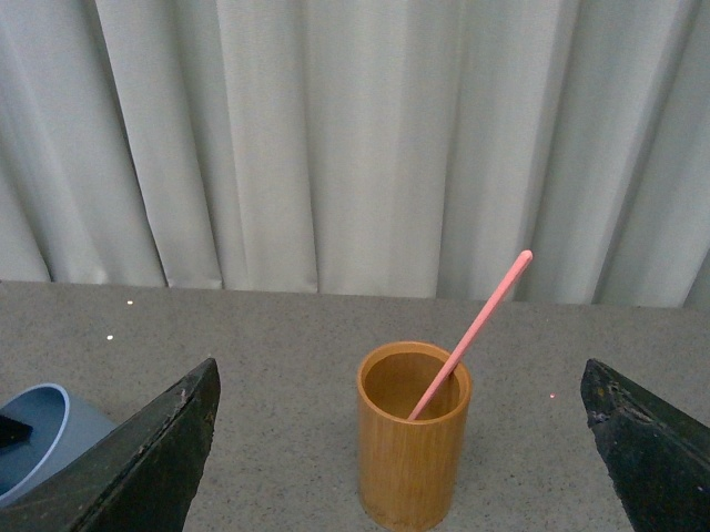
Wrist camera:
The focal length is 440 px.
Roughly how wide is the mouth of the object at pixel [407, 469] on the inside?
7.7 cm
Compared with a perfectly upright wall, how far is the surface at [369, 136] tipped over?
1 deg
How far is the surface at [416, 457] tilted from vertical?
1 deg
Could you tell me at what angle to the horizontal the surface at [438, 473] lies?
90 deg
